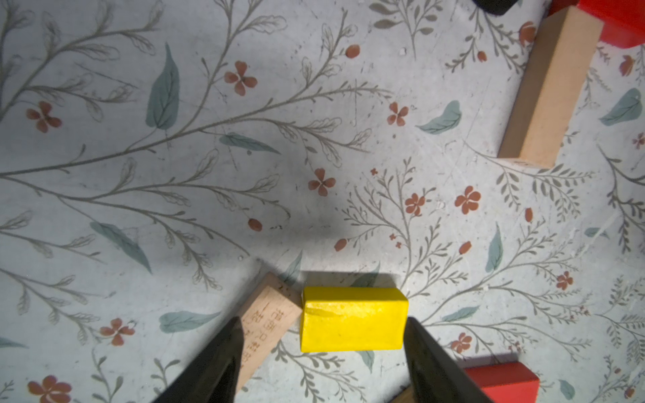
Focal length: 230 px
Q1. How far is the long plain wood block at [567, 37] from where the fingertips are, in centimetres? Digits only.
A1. 18.3

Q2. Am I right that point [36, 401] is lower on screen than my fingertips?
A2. yes

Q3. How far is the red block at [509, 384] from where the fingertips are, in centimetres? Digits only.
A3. 15.5

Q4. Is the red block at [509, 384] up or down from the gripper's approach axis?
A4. down

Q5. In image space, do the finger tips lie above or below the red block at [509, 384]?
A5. above

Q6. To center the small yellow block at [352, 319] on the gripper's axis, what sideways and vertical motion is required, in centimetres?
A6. 1.7 right, 2.3 down

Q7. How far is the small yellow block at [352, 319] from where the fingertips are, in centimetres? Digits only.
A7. 3.5

